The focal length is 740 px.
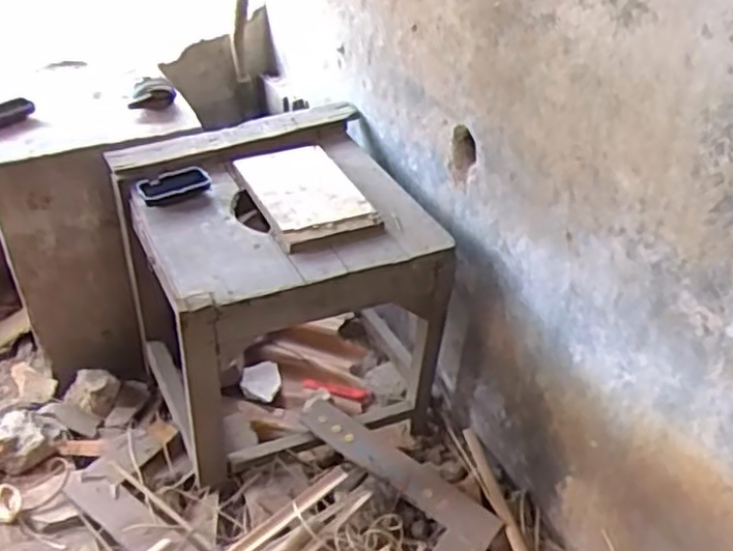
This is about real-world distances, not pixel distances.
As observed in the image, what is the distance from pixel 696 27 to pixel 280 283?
590mm

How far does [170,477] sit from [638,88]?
3.042 ft

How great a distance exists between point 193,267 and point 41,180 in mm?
358

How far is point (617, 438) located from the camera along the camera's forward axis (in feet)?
3.254

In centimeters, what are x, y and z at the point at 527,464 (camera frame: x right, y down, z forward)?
(26.6, 31.2, 121.9)

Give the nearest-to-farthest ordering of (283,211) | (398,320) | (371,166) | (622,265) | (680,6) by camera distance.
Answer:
(680,6), (622,265), (283,211), (371,166), (398,320)

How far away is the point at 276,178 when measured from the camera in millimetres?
1197

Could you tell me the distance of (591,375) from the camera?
993 millimetres

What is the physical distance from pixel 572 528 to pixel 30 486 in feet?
2.875

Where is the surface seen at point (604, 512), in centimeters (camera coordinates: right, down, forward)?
(34.6, 34.4, 107.4)

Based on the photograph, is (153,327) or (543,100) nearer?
(543,100)

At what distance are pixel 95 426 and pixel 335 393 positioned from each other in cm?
44.8

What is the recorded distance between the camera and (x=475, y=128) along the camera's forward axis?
3.494 feet

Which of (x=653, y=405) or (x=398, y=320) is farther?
(x=398, y=320)

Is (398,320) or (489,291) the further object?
(398,320)

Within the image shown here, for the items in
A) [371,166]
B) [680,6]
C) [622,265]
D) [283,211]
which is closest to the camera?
[680,6]

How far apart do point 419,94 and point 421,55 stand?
60 mm

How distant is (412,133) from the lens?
1.231m

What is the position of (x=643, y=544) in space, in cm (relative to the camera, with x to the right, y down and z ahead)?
(37.8, 36.6, 100.7)

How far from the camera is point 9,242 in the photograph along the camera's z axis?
4.152 ft

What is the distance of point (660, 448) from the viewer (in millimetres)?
921

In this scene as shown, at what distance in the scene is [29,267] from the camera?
1.293 meters

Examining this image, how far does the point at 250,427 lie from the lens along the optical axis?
1330mm
